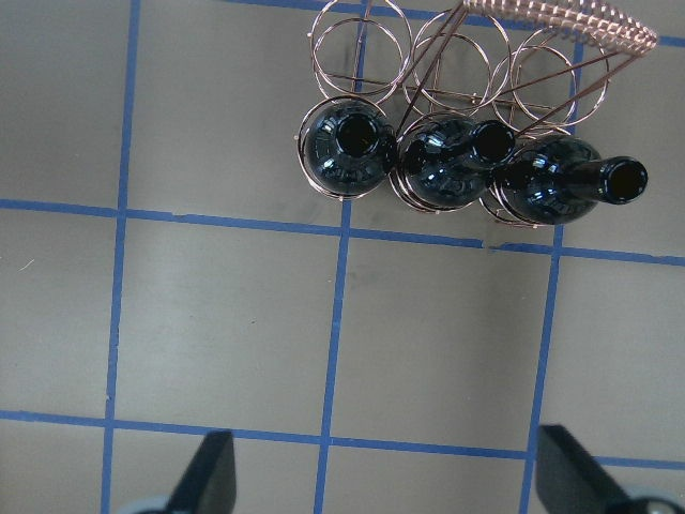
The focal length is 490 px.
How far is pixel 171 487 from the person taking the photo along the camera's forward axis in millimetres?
567

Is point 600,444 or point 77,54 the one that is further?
point 600,444

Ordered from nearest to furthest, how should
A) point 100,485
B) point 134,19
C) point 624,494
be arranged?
point 624,494 → point 134,19 → point 100,485

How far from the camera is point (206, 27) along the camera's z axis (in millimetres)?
527

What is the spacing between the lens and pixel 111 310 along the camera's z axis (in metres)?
0.549

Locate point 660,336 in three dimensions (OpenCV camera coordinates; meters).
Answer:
(0.357, 0.095, 0.564)

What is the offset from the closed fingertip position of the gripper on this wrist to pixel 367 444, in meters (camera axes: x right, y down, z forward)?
(0.011, 0.159, 0.407)

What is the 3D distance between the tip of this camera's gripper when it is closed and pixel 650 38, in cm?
21.7

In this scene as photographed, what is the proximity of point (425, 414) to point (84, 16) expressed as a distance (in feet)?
1.883

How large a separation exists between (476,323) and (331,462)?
0.230 meters

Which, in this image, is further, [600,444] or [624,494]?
[600,444]

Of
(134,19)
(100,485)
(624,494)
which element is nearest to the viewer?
(624,494)

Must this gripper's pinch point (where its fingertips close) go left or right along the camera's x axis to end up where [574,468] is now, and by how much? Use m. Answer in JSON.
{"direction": "right", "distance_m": 0.045}

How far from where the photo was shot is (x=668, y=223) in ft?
1.816

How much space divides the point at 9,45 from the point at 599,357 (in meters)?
0.735

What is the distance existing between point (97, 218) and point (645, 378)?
64.3 cm

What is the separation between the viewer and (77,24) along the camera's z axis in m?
0.524

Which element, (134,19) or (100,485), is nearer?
(134,19)

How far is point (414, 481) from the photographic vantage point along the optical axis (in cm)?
57.1

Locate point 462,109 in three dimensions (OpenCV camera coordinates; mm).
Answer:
(123, -156, 534)

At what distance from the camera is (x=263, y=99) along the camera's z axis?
1.755 feet

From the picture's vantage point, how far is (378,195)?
21.46 inches

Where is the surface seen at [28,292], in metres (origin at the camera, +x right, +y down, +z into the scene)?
(-0.355, 0.043, 0.546)

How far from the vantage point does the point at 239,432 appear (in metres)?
0.563

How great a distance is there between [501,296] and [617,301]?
0.434 feet

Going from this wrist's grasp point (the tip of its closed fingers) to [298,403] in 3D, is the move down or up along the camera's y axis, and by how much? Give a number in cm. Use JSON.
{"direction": "down", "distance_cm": 10.9}

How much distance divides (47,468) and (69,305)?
0.192 meters
